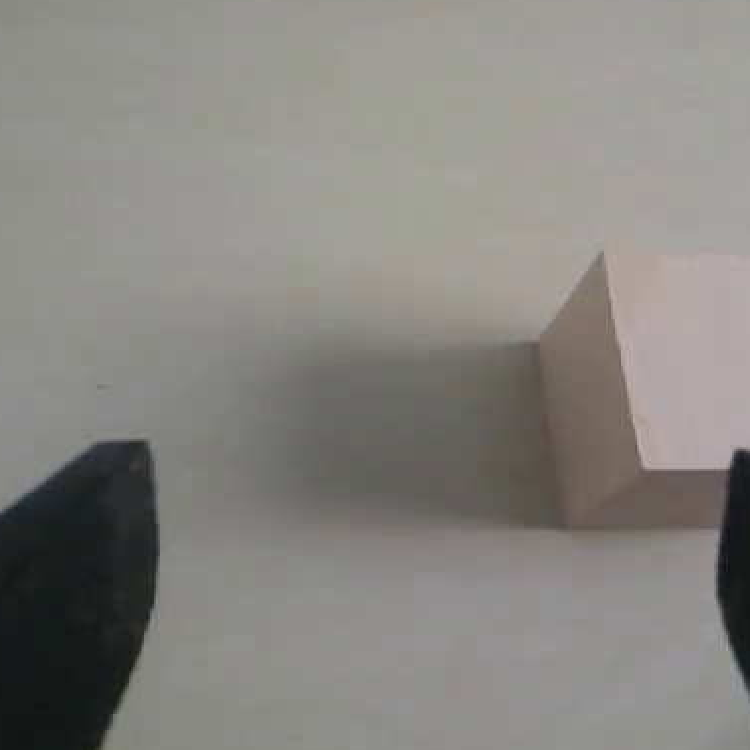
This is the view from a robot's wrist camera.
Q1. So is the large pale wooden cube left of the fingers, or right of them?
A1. Right

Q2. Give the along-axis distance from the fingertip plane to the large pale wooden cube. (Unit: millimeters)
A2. 187 millimetres

